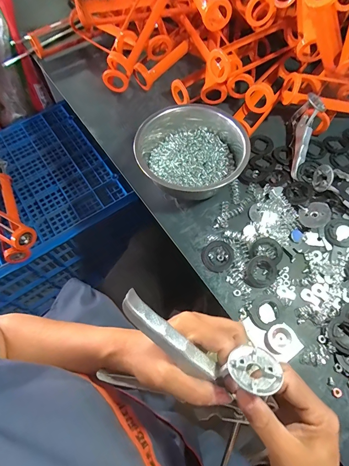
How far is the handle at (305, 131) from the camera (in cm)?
52.1
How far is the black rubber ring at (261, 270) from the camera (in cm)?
42.4
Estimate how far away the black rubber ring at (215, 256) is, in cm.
43.6
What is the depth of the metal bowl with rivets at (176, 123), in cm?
48.5
